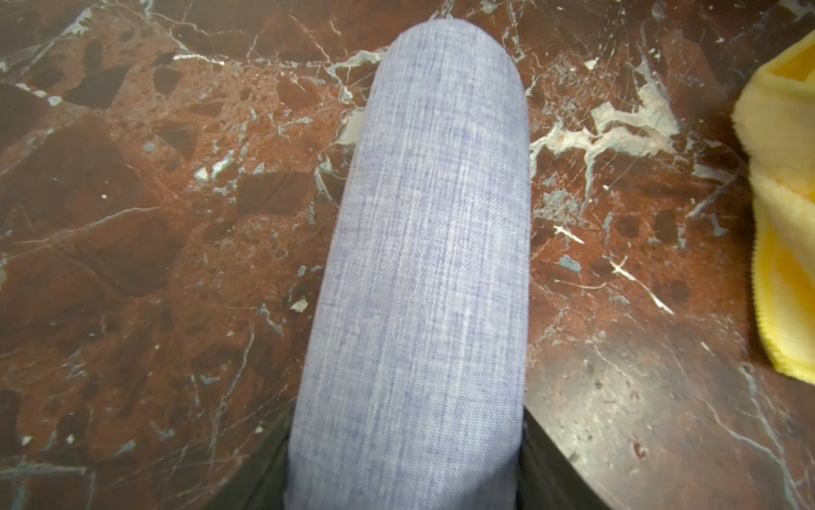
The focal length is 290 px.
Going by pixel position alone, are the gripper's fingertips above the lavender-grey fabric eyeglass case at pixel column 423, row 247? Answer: No.
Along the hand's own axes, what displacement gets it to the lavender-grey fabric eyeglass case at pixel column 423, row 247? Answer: 0.2 inches to the right, 2.2 inches up, 0.3 inches forward.
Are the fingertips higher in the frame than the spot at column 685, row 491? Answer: Yes.
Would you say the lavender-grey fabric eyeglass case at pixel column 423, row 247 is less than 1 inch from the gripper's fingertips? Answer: No.
